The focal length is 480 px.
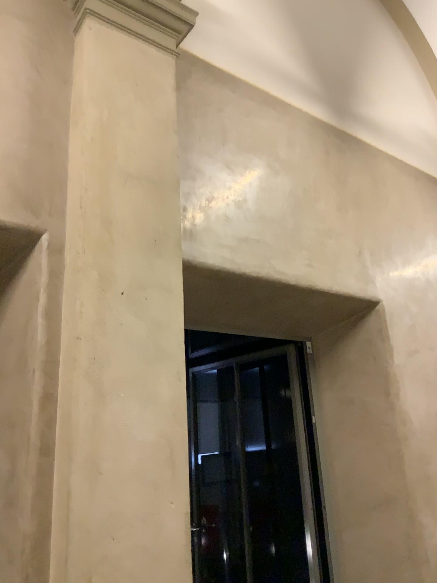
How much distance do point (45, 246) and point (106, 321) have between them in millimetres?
485

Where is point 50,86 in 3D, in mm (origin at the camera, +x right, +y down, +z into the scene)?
(-856, -1016, 2467)

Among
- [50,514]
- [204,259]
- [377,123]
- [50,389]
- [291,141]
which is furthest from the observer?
[377,123]

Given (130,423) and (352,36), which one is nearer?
(130,423)

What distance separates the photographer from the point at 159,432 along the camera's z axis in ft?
6.78

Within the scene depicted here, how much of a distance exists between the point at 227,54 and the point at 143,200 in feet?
5.52

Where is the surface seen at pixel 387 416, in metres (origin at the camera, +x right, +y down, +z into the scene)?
(1.23, 0.95, 3.51)

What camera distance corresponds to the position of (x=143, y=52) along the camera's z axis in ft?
8.79

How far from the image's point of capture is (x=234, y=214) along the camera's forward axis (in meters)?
3.05

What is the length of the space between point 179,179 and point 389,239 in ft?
6.83

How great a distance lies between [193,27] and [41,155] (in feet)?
5.44

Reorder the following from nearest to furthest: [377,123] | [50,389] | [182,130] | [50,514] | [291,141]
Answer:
[50,514]
[50,389]
[182,130]
[291,141]
[377,123]

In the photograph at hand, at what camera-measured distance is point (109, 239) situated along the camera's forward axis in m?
2.23

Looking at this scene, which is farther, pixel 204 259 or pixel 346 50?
pixel 346 50

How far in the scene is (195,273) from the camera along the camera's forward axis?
279cm

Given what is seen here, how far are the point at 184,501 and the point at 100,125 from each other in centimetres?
180

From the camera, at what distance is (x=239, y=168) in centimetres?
320

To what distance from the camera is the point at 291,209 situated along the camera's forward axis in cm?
340

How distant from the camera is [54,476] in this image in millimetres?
1889

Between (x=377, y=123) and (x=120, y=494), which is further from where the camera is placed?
(x=377, y=123)

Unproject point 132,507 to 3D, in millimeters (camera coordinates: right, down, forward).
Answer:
(-341, 888, 1926)

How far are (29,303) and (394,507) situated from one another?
2.78 m

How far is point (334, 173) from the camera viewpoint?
3.87 metres
